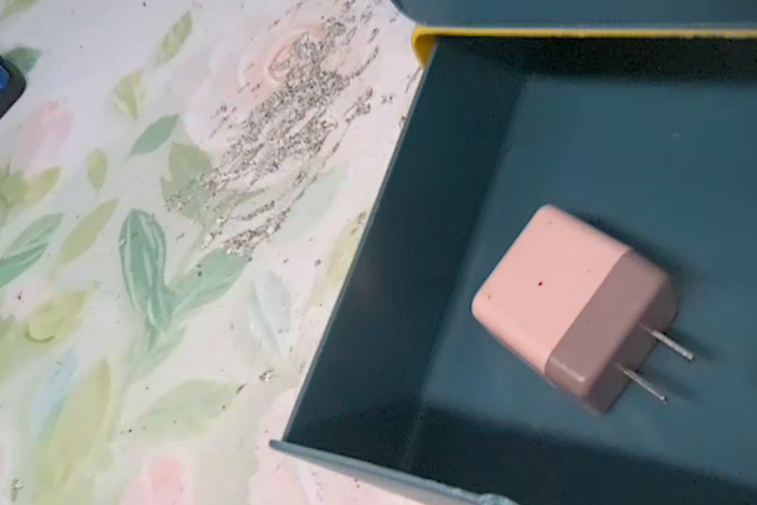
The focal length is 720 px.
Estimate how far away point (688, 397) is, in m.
0.212
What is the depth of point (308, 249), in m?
0.284
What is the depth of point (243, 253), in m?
0.294
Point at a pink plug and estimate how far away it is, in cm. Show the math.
Pixel: (581, 307)
Endpoints: (505, 253), (646, 356)
Size in pixels = √((646 − 505)² + (356 − 253)²) = 175 px
Physical size ≈ 4.9 cm
Distance from the camera = focal length × physical size ÷ size in pixels = 720 × 4.9 ÷ 175 = 20.2 cm
